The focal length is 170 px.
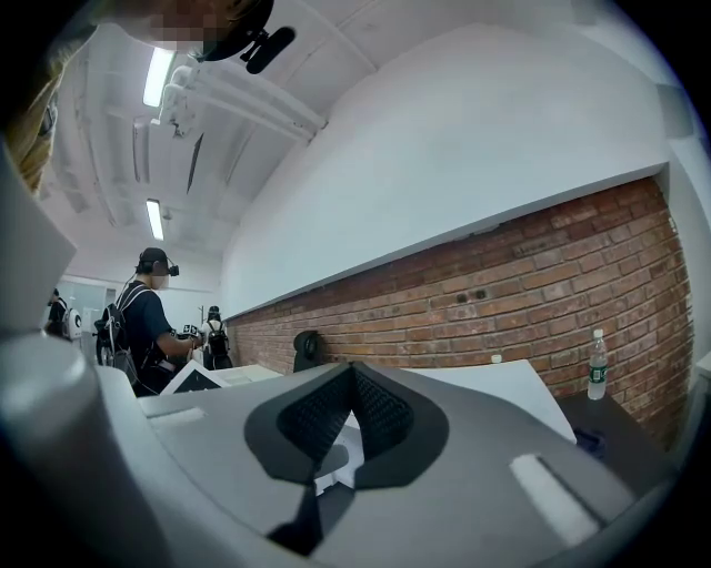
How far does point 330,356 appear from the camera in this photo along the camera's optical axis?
1008 mm

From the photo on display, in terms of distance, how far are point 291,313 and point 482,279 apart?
1.324m

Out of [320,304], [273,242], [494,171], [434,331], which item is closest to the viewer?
[494,171]

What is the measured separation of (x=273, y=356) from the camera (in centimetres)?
150.9

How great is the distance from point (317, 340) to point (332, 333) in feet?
0.368

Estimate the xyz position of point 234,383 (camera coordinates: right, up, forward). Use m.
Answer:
(-0.946, -0.809, 1.035)

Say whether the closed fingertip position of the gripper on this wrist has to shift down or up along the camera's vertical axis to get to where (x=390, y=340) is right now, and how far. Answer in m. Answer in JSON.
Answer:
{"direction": "down", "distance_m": 0.229}

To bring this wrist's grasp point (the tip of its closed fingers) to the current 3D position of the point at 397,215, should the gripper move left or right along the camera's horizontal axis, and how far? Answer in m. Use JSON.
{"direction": "right", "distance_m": 0.182}

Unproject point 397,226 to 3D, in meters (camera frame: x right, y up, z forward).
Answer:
(0.172, 0.222, 0.654)

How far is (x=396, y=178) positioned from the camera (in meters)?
0.674

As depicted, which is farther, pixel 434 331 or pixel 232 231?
pixel 232 231

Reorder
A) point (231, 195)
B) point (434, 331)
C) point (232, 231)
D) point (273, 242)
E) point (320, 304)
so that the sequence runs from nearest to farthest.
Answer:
point (434, 331), point (320, 304), point (273, 242), point (231, 195), point (232, 231)

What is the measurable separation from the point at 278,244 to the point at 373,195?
0.963 meters

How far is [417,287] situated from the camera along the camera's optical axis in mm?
713

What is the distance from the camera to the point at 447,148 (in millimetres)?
526

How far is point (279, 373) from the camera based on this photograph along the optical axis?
1420 mm

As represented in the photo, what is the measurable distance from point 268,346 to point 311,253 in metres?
1.242

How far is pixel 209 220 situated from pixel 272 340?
2625mm

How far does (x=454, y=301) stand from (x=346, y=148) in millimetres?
1102

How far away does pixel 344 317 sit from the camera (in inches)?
37.99

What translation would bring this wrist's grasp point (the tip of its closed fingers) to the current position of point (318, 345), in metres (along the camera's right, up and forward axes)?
(-0.228, -0.363, 0.919)

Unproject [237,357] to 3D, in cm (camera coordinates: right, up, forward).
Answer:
(-209.9, -137.2, 248.1)

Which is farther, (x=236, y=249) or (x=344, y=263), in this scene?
(x=236, y=249)

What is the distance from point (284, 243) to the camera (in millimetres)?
1263

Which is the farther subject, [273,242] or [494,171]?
[273,242]

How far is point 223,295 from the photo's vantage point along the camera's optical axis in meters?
2.905

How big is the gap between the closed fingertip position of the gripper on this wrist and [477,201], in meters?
0.637
